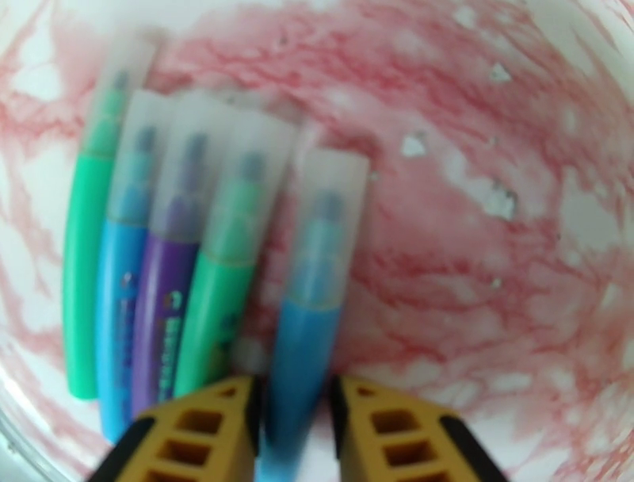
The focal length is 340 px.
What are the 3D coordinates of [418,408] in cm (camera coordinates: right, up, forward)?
(2.8, -4.2, 6.4)

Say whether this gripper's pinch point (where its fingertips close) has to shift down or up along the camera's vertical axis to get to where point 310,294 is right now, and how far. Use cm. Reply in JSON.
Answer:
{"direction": "up", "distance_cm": 3.4}

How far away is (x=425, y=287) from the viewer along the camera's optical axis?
0.08 meters

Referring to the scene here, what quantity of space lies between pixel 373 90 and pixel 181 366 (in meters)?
0.09

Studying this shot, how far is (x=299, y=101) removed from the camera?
8.1 cm

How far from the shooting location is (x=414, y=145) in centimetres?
7.9

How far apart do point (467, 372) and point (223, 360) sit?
0.07m

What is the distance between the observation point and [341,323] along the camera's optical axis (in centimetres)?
8.9

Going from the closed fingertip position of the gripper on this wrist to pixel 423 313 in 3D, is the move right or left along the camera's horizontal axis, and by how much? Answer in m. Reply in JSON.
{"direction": "right", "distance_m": 0.033}

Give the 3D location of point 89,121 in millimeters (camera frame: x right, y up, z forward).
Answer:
(-62, 31, 79)

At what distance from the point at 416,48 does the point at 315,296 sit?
0.07m

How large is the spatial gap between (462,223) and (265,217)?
0.05 m

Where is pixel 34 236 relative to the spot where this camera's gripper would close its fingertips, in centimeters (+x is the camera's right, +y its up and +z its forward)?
(-11.0, 4.6, 1.0)

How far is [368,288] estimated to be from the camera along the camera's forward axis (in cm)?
8.6

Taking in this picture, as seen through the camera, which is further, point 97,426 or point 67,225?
point 97,426

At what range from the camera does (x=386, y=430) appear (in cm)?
7.1

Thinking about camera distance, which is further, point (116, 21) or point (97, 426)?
point (97, 426)

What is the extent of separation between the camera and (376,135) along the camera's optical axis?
0.08m

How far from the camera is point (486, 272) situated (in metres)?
0.08

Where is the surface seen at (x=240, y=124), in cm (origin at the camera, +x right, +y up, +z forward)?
(-1.5, 2.6, 8.0)

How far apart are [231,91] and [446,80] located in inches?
2.30

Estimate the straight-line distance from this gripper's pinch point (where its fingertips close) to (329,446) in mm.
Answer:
29

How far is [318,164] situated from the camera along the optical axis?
0.255 feet

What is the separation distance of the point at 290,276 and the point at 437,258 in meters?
0.04
